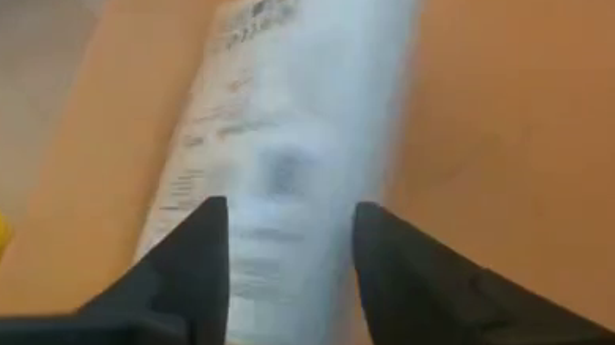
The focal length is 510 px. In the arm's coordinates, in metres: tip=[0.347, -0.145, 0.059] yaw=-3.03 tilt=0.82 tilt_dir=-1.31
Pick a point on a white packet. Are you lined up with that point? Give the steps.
White packet: pixel (292, 136)
Where the gripper would land if lowered straight down: (302, 239)
Gap right in the picture ~ -0.001 m
Gap up in the picture ~ 0.025 m
Picture right, in the arm's axes = (cos(yaw), sin(yaw)) = (cos(-3.03), sin(-3.03)) = (-0.994, -0.111)
Picture up, in the arm's axes = (-sin(yaw), cos(yaw)) = (0.111, -0.994)
Move = gap right * picture right + gap up * picture up = -0.001 * (-0.994, -0.111) + 0.025 * (0.111, -0.994) = (0.004, -0.025) m
New position = tip + move = (0.347, -0.145) + (0.004, -0.025) = (0.351, -0.170) m
Length of the move = sqrt(0.004**2 + (-0.025)**2) = 0.025 m
Lined up (within 0.02 m)? 0.025 >= 0.02, so no
